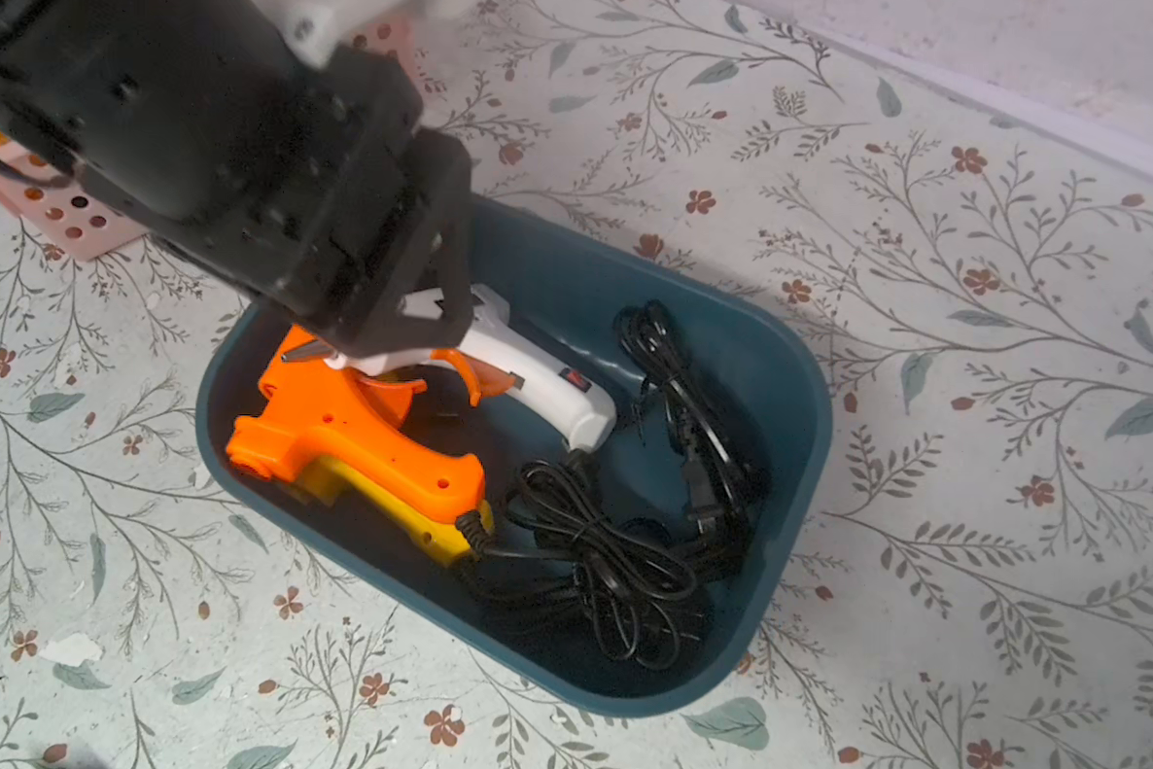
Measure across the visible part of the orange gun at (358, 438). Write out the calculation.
Real size ≈ 10.9 cm
Opposite edges: (262, 393), (484, 497)
Size in pixels = √((484 − 262)² + (497 − 393)²) = 245 px
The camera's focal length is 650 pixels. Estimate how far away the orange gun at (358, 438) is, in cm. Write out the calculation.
Depth = focal length × real size / size in pixels = 650 × 10.9 / 245 = 28.9 cm
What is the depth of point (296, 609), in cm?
31.3
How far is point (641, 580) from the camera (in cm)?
27.3
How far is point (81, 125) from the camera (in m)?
0.143
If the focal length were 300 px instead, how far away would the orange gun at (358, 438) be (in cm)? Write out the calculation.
Depth = focal length × real size / size in pixels = 300 × 10.9 / 245 = 13.3 cm
